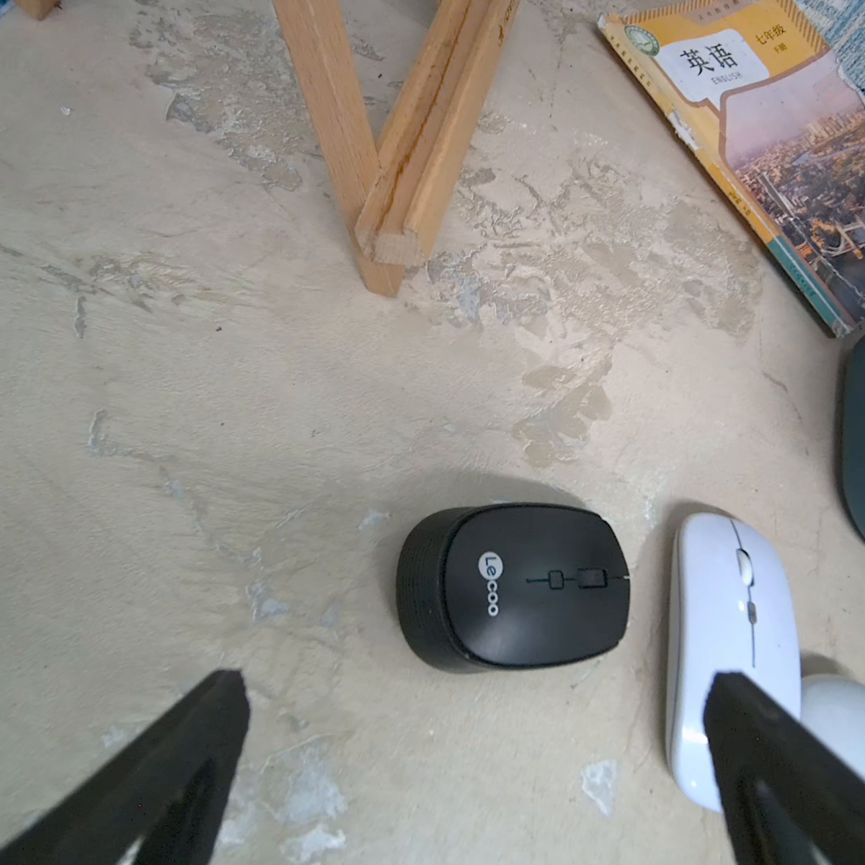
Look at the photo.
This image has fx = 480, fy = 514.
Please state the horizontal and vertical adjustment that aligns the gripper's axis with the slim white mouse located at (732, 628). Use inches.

4.0 right, then 2.9 down

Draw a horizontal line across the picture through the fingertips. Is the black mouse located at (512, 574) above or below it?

above

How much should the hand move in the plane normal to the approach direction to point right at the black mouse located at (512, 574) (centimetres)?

1.1 right, then 3.9 down

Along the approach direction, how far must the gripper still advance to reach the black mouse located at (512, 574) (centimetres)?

7.1

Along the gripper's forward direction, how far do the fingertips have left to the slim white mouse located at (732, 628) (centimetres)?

7.8

